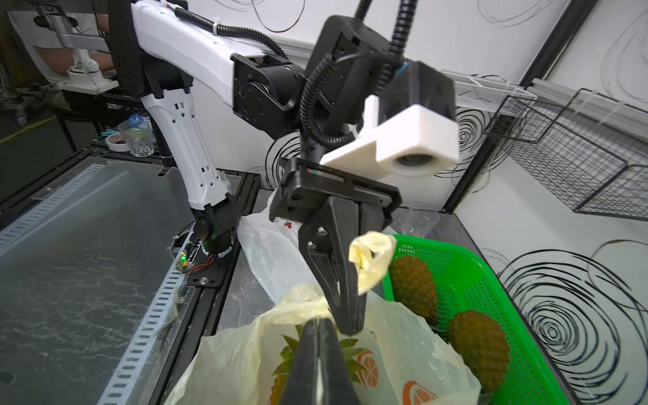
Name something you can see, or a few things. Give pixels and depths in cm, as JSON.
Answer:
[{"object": "green basket", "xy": [508, 315], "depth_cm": 44.3}]

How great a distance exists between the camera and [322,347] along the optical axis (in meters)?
0.076

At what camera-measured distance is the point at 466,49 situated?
1.893ft

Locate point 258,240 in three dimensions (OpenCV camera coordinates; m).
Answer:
(-0.136, 0.083, 0.523)

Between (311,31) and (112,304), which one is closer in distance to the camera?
(112,304)

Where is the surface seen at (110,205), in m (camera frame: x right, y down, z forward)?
(-0.541, 0.010, 0.591)

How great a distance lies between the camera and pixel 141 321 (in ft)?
1.353

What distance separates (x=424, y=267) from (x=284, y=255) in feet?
1.020

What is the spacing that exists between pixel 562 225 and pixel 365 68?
0.678 metres

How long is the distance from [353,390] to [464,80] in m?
0.702

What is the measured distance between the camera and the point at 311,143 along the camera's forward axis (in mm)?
206

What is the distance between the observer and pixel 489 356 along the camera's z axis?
37.6 cm

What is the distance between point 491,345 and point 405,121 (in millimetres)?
465

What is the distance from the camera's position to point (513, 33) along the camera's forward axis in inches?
22.07

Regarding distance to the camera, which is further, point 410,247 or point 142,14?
point 410,247

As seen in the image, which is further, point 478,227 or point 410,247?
point 478,227

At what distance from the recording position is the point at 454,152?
0.107 m

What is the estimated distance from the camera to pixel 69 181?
630 mm
